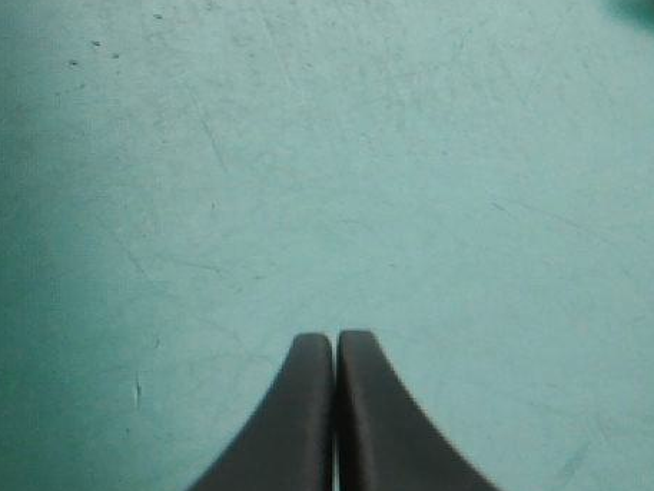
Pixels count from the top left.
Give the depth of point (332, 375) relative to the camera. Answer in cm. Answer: Roughly 10.1 cm from the viewpoint.
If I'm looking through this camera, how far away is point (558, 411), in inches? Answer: 9.5 in.
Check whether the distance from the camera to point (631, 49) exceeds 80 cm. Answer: No.
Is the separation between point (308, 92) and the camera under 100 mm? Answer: No.
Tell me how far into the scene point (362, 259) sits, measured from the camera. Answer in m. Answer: I'd estimate 0.254 m.
